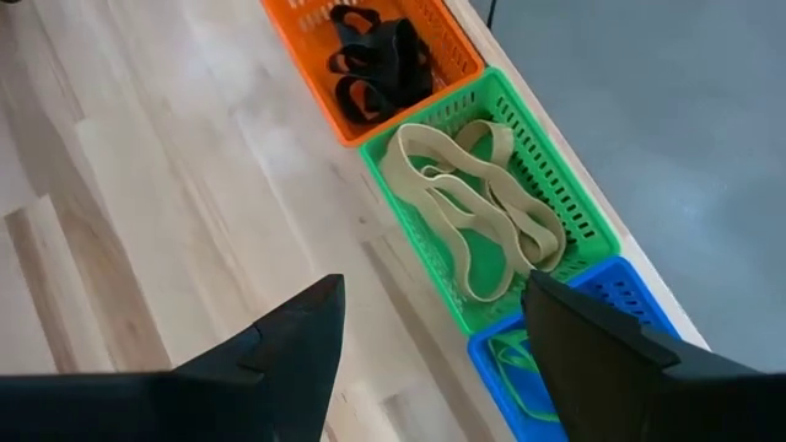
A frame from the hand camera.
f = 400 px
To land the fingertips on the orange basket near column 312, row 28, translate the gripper 9 centimeters left, 9 centimeters up and 29 centimeters forward.
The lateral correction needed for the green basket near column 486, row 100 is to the right.
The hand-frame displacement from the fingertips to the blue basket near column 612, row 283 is 13 centimeters right, 7 centimeters down and 14 centimeters forward.
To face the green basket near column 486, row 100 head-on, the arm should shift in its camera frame up.
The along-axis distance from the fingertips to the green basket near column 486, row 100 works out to 22 centimeters.
